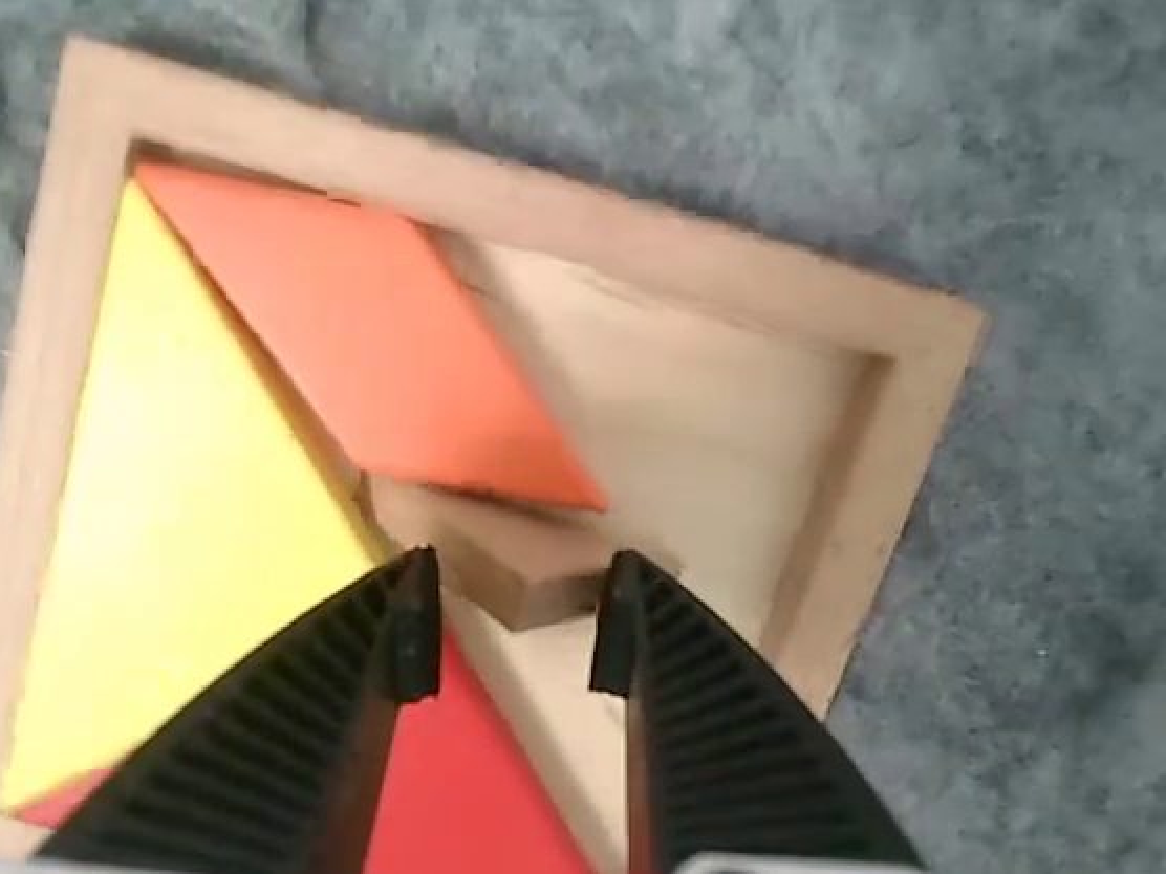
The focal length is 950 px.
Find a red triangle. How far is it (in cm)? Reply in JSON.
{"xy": [472, 814], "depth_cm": 14.4}
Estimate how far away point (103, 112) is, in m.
0.124
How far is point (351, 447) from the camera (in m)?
0.132
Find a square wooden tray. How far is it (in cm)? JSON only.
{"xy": [915, 422], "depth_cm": 13.2}
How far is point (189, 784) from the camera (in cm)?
8.6
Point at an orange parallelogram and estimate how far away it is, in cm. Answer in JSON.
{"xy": [368, 332], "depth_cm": 12.9}
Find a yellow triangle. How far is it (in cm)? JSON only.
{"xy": [181, 518], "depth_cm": 13.6}
